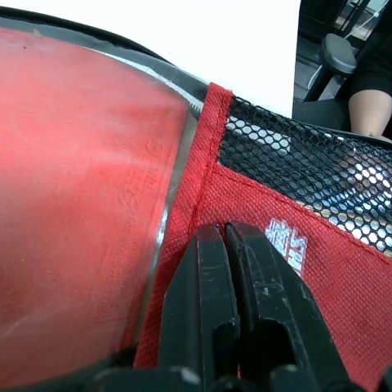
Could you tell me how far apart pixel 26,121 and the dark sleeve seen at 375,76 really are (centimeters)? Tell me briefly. Roughly 88.1 cm in a straight line.
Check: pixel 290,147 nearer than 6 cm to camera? No.
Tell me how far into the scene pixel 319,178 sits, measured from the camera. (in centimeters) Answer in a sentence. The depth is 12.9 cm.
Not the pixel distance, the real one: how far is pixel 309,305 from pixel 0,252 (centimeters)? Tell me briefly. About 8.0 cm apart.
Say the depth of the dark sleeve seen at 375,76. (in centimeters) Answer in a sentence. It's 78.7 cm away.
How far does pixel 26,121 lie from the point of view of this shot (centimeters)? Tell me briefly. Depth: 10.9 cm.
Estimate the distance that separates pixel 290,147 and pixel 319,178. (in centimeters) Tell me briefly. Around 1.7 cm, point to point.
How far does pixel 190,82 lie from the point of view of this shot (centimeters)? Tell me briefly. Close to 13.8 cm.
